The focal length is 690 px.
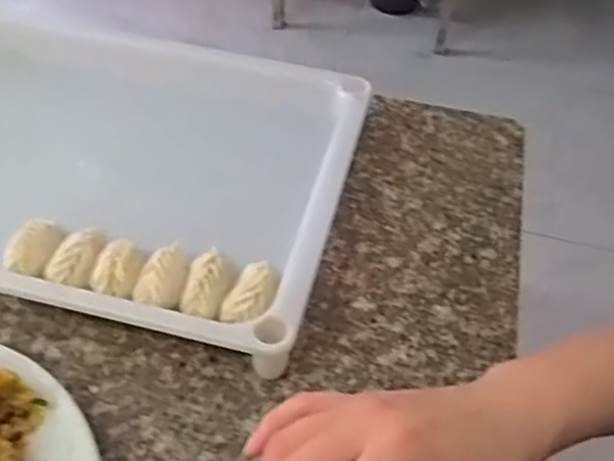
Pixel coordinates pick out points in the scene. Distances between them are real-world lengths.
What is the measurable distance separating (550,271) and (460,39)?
845mm

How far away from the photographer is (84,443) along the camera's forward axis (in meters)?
0.37

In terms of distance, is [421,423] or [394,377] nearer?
[421,423]

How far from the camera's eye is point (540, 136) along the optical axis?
5.168 feet

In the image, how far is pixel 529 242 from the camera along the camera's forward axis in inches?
56.53

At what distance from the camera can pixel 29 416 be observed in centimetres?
38.1

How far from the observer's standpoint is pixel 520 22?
6.826 feet

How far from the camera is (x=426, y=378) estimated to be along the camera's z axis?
0.43 m

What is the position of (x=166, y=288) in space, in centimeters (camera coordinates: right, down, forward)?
(-8.3, 3.4, 41.7)

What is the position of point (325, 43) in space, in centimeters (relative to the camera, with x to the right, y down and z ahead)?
(5.3, -53.3, 197.6)

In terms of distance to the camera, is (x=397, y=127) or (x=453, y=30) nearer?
(x=397, y=127)

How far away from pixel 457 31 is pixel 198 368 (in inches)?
70.42

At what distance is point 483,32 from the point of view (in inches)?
79.54

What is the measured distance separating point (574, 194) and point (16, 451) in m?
1.48

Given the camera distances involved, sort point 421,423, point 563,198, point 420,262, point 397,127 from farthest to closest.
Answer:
1. point 563,198
2. point 397,127
3. point 420,262
4. point 421,423

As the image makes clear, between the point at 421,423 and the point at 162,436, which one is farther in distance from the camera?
the point at 162,436

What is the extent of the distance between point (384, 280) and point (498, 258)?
0.288 feet

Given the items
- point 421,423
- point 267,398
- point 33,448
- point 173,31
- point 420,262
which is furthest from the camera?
point 173,31

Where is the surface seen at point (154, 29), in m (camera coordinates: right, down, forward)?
(-0.434, -0.573, 1.996)

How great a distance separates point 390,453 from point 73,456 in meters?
0.18

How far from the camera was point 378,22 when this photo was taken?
1972 mm

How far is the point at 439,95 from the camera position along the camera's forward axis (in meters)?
2.01
